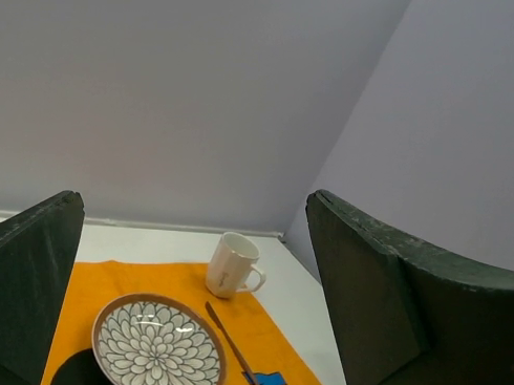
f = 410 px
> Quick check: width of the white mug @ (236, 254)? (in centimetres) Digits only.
10.6
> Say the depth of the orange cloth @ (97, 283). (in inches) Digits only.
27.6
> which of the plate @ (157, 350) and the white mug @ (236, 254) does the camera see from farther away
white mug
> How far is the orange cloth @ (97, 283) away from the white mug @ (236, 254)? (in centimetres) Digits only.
25.3
